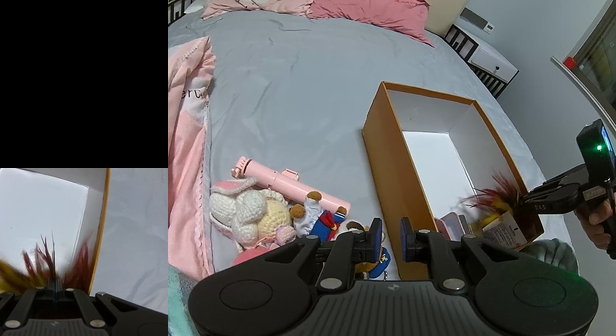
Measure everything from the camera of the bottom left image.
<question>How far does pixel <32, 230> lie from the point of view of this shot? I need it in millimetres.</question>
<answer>It's 248 millimetres away.</answer>
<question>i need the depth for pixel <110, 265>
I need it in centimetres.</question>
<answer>That's 29.5 centimetres.</answer>
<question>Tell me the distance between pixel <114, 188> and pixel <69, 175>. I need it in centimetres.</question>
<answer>Best guess: 13.7 centimetres.</answer>
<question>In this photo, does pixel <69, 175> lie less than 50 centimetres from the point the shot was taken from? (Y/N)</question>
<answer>Y</answer>
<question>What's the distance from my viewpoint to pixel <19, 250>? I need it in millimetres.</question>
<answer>I'd say 235 millimetres.</answer>
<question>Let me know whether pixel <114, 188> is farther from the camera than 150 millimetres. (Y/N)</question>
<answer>Y</answer>
